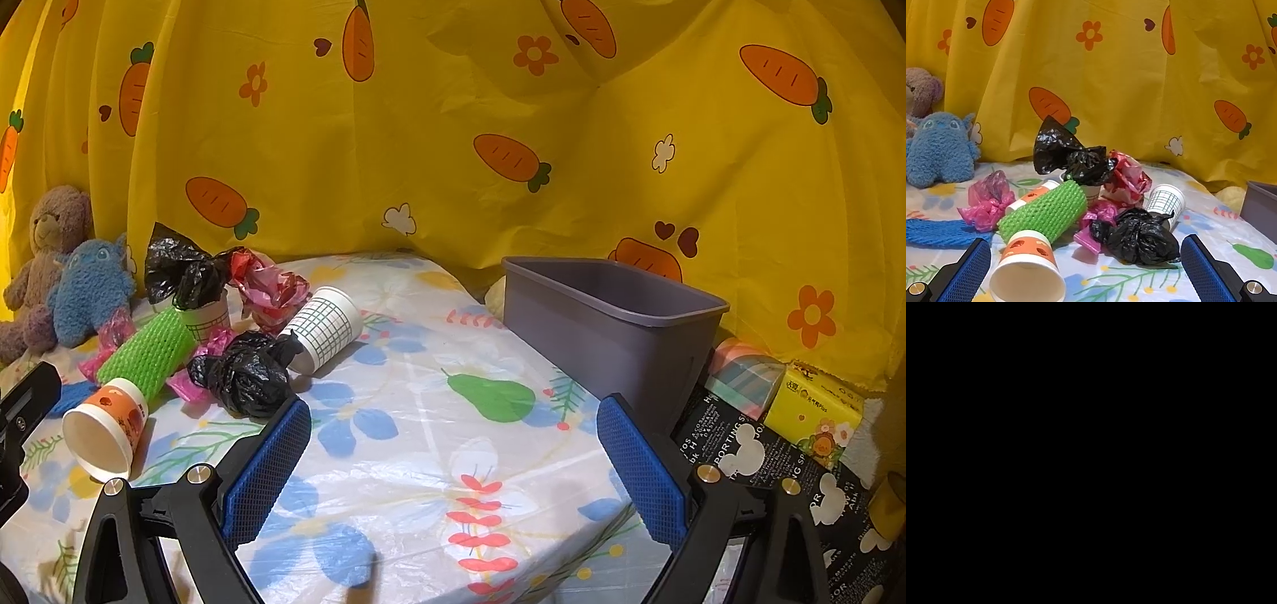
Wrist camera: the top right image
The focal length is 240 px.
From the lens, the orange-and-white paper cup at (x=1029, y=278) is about eighteen centimetres away.
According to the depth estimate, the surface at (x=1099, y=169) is thirty-three centimetres from the camera.
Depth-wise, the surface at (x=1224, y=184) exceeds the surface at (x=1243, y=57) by eleven centimetres.
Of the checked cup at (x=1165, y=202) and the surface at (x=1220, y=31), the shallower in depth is the checked cup at (x=1165, y=202).
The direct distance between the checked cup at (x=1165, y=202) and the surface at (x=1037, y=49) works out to forty-eight centimetres.
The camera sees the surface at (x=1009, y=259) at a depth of eighteen centimetres.
